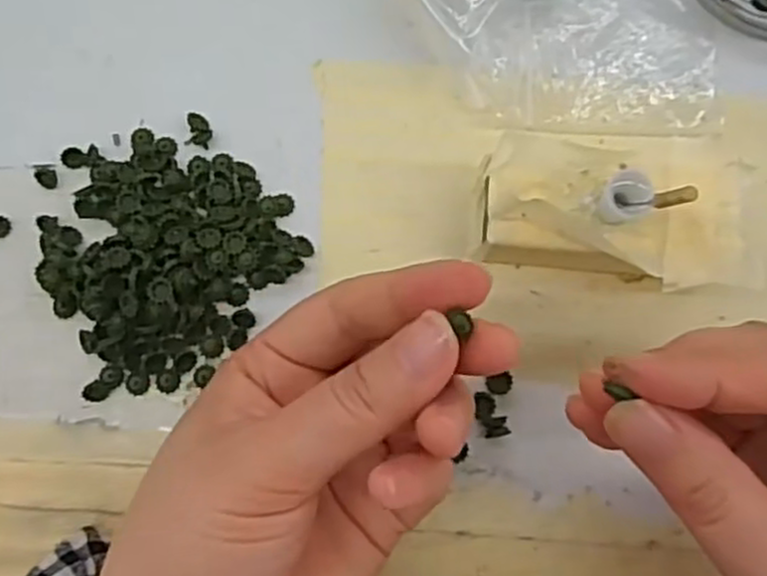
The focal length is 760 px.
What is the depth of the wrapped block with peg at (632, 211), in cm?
24.9
